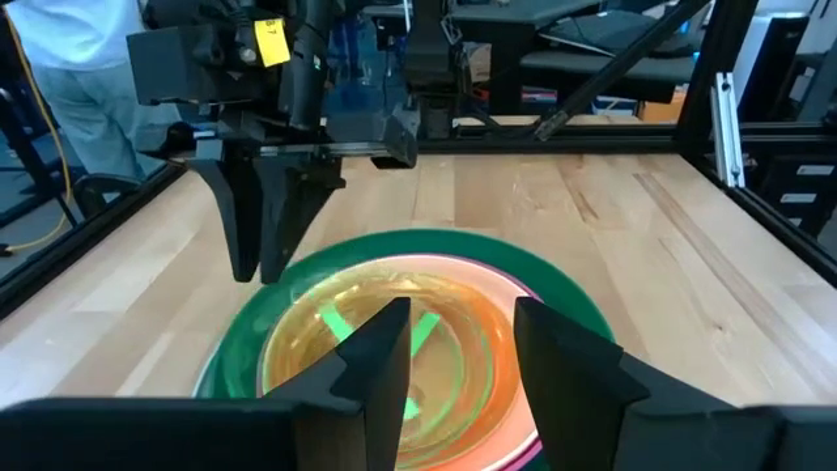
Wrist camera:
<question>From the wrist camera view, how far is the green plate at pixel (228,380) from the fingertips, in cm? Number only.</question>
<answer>19.6</answer>
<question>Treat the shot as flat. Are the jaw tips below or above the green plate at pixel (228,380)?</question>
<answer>above</answer>
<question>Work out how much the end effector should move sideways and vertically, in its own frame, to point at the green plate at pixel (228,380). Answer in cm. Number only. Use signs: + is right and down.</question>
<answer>[-12.5, 10.7]</answer>
